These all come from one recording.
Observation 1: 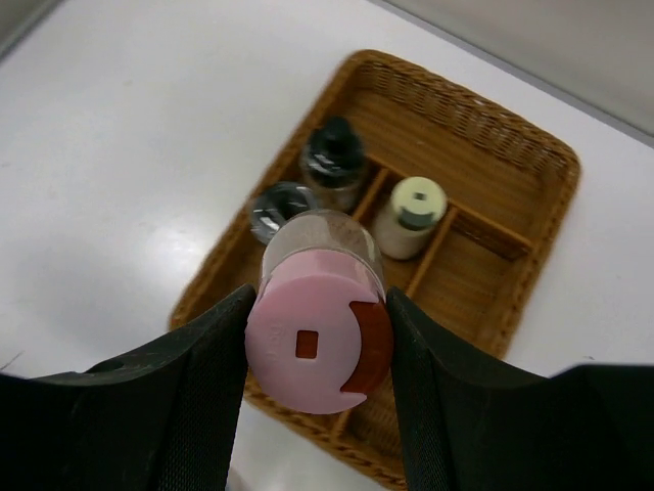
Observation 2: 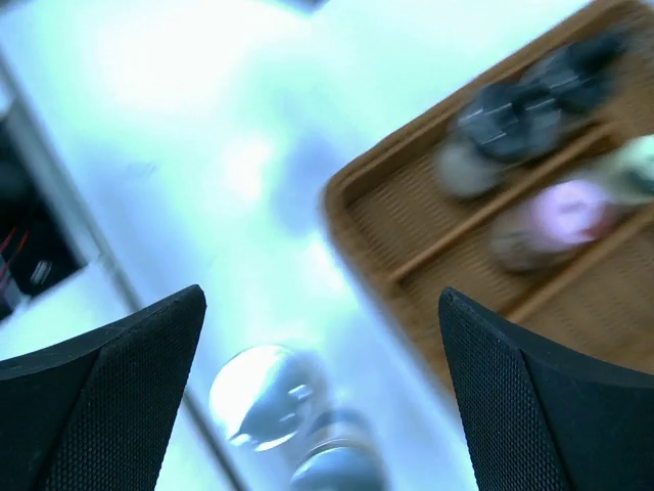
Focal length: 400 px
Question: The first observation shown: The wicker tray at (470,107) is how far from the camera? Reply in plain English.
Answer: The camera sees the wicker tray at (470,107) at a depth of 0.461 metres.

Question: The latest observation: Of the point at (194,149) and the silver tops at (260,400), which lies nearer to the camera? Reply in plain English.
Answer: The point at (194,149) and the silver tops at (260,400) differ in depth, and the closer of them is the silver tops at (260,400).

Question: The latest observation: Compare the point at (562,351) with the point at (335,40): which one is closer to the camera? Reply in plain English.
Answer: Of the point at (562,351) and the point at (335,40), the lower depth value goes to the point at (562,351).

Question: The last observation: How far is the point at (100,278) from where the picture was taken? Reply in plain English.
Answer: The photo places the point at (100,278) at a depth of 0.393 metres.

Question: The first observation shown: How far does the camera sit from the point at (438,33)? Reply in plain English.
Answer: The range from the camera to the point at (438,33) is 0.552 metres.

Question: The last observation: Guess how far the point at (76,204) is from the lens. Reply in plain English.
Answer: The camera is separated from the point at (76,204) by 0.408 metres.

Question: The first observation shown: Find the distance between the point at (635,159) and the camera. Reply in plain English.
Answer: Measured from the camera, the point at (635,159) is 0.508 metres away.

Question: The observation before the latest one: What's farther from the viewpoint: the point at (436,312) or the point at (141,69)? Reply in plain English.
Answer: Of the point at (436,312) and the point at (141,69), the more distant from the viewpoint is the point at (141,69).

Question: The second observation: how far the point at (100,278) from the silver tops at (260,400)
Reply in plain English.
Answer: The point at (100,278) and the silver tops at (260,400) sit about 0.256 metres from each other.

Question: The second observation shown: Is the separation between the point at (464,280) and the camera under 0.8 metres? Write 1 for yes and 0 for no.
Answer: 1

